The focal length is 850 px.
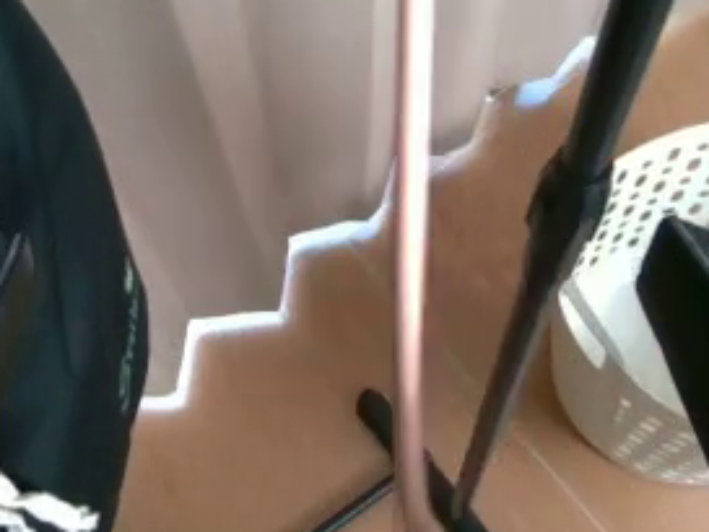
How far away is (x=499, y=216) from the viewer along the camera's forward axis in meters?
1.292

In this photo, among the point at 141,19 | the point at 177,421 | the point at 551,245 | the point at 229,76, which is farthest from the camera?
the point at 177,421

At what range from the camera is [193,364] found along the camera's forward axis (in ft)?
3.931

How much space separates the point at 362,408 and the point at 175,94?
1.796ft

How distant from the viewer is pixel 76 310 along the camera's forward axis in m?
0.363

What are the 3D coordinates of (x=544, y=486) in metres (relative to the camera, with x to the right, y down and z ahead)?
(0.239, 0.284, 1.110)

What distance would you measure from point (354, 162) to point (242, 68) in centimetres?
28.3

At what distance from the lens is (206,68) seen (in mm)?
753

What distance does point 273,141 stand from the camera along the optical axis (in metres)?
1.003

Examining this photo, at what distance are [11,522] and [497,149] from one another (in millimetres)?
1150

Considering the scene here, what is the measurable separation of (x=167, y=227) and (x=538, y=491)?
0.580 metres

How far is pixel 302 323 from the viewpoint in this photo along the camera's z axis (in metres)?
1.222

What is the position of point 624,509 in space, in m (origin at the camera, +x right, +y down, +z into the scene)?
(0.335, 0.307, 1.092)

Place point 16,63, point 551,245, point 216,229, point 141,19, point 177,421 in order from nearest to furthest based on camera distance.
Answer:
point 16,63, point 551,245, point 141,19, point 216,229, point 177,421

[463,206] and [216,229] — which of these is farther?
[463,206]

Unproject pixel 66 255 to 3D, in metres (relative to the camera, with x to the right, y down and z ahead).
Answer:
(-0.125, -0.005, 0.355)

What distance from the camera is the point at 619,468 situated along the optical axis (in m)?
1.117

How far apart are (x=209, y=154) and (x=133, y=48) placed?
16.0cm

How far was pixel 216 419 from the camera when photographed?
1161 millimetres

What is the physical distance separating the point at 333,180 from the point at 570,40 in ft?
1.461

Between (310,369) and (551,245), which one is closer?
(551,245)

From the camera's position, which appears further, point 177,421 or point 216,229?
point 177,421

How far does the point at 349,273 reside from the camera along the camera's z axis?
49.39 inches
